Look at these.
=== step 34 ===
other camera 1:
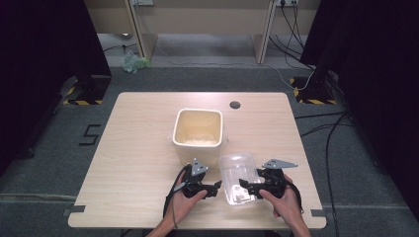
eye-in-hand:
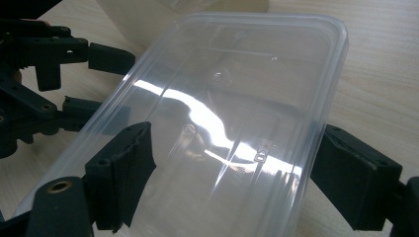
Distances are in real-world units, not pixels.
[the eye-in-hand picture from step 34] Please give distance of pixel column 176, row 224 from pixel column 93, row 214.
9.2 cm
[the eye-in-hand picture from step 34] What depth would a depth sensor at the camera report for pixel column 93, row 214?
6.4 cm
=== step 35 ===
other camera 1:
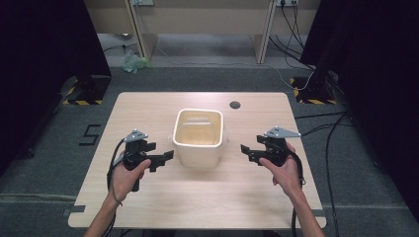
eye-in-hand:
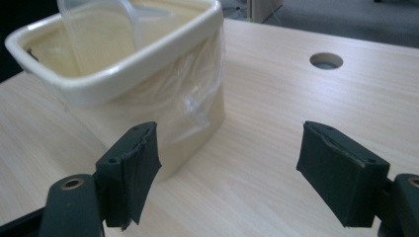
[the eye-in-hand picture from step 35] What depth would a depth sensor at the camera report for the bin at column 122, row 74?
13.8 cm
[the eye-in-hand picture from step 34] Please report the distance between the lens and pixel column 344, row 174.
7.4 cm
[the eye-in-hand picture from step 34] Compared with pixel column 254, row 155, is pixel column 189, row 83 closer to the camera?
No
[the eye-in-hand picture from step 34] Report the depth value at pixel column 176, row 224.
14.5 cm
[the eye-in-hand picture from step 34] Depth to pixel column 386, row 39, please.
17.8 cm
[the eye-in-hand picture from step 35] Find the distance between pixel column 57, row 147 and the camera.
30.6 cm
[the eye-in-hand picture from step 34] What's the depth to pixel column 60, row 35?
18.6 cm
